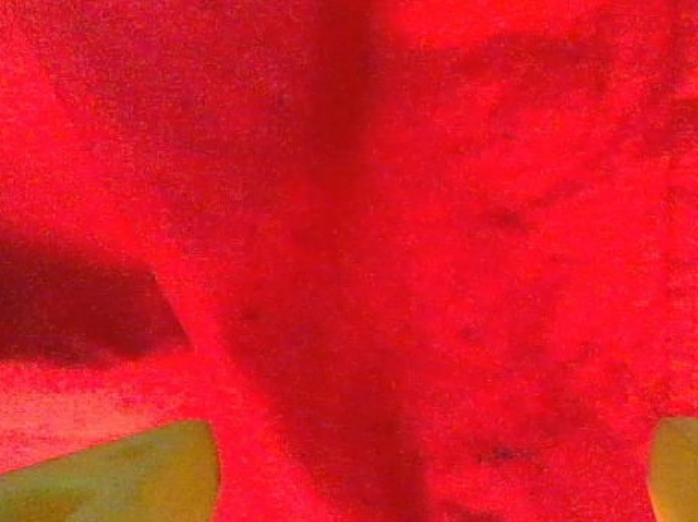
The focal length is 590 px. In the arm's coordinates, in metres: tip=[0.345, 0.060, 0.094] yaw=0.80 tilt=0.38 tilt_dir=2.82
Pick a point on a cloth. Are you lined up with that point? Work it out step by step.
Cloth: pixel (412, 124)
Spot straight below the gripper: (478, 315)
Error right in the picture ~ -0.019 m
Error up in the picture ~ 0.055 m
Picture right, in the arm's axes = (cos(yaw), sin(yaw)) = (cos(0.80), sin(0.80)) = (0.697, 0.717)
Picture up, in the arm's axes = (-sin(yaw), cos(yaw)) = (-0.717, 0.697)
Move = error right * picture right + error up * picture up = -0.019 * (0.697, 0.717) + 0.055 * (-0.717, 0.697) = (-0.053, 0.025) m
Target = tip + move = (0.345, 0.060) + (-0.053, 0.025) = (0.292, 0.085) m
Length of the move = sqrt((-0.053)**2 + 0.025**2) = 0.059 m
Lined up (within 0.02 m)? 0.059 >= 0.02, so no
